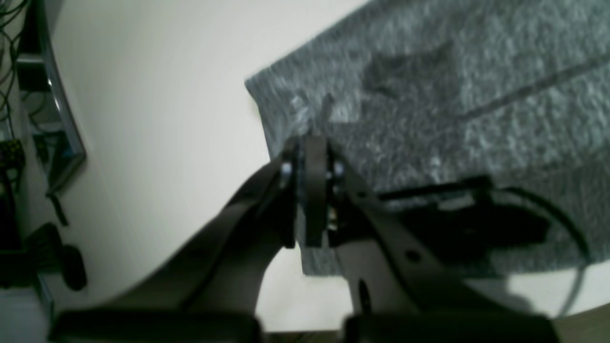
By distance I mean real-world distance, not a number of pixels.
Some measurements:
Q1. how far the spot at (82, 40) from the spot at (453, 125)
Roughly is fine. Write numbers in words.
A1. Forty-nine centimetres

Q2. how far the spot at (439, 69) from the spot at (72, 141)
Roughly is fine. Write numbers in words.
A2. Fifty-eight centimetres

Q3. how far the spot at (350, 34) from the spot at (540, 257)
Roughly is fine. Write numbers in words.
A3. Sixteen centimetres

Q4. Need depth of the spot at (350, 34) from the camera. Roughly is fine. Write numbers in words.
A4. Sixteen centimetres

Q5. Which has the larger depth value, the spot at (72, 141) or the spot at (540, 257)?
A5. The spot at (72, 141)

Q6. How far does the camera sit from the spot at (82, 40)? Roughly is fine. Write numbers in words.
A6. Thirty-six centimetres

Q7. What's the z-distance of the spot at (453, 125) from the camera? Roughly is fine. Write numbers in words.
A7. Fourteen centimetres

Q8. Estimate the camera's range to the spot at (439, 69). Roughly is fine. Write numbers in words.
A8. Fourteen centimetres

